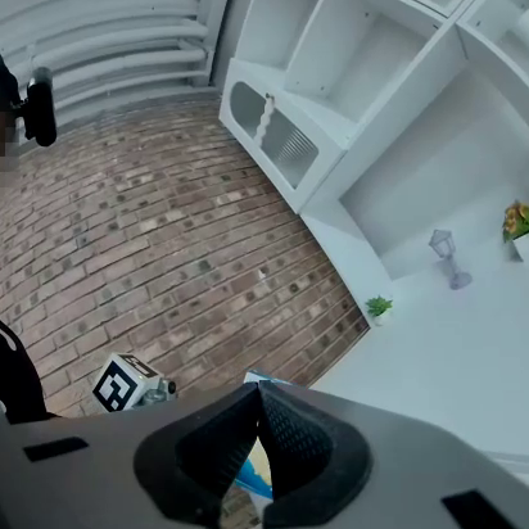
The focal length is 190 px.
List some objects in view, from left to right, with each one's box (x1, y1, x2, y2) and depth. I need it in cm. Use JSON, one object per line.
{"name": "white cube with marker", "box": [92, 353, 176, 412], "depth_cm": 18.1}
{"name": "small green potted plant", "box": [366, 297, 393, 326], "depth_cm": 59.0}

